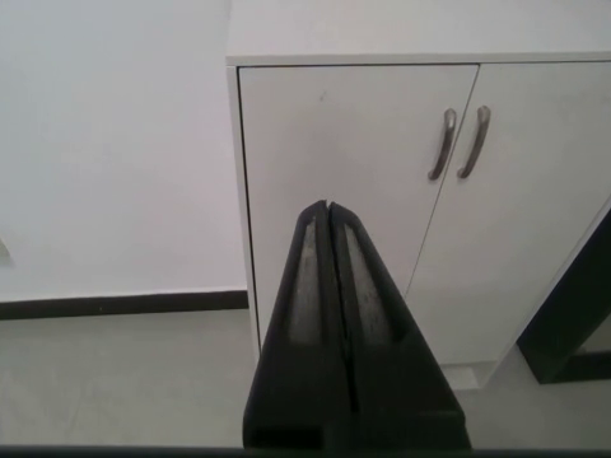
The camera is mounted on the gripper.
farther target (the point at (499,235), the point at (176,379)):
the point at (176,379)
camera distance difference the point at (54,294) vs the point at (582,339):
0.18 metres
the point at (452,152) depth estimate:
0.50 metres
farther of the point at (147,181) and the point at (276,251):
the point at (147,181)
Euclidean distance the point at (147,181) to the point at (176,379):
0.46 metres
